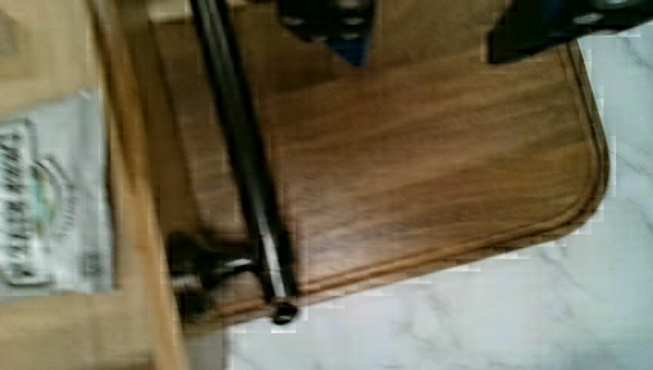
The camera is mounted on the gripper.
| the spot at pixel 627,124 camera depth | 0.36m |
| camera range to the spot at pixel 545,313 | 0.35m |
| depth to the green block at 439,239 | green block not visible |
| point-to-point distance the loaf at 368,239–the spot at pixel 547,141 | loaf not found |
| pixel of the brown tray | 431,168 |
